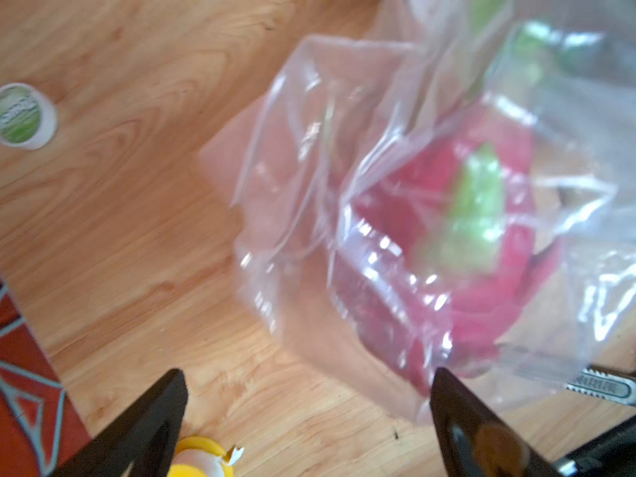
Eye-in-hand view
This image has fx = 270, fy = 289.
[request] What's the z-distance of the spot at pixel column 334, row 35 from the camera? Give it in millimeters. Use a full sentence.
[reply] The spot at pixel column 334, row 35 appears at a camera distance of 201 mm.
[request] What's the z-distance of the spot at pixel column 50, row 28 from the camera? Give it in millimeters. Use a full sentence.
[reply] The spot at pixel column 50, row 28 appears at a camera distance of 199 mm.
[request] What's the z-distance of the spot at pixel column 168, row 128 from the camera? Give it in millimeters. Use a full sentence.
[reply] The spot at pixel column 168, row 128 appears at a camera distance of 202 mm.
[request] What's the z-distance of the spot at pixel column 164, row 204 from the camera? Give it in millimeters. Use a full sentence.
[reply] The spot at pixel column 164, row 204 appears at a camera distance of 205 mm.
[request] What's the z-distance of the spot at pixel column 63, row 289 from the camera? Give it in millimeters. Use a full sentence.
[reply] The spot at pixel column 63, row 289 appears at a camera distance of 207 mm.
